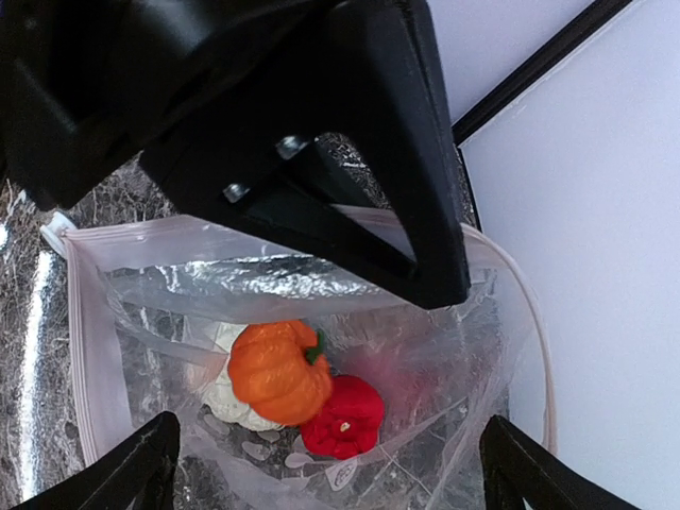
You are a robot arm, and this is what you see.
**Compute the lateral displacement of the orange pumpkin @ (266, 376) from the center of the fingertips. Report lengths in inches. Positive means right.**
-1.7

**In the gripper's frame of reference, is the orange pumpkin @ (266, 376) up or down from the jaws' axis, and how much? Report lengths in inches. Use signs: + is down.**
3.5

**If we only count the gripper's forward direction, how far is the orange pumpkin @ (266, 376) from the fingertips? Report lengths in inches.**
4.5

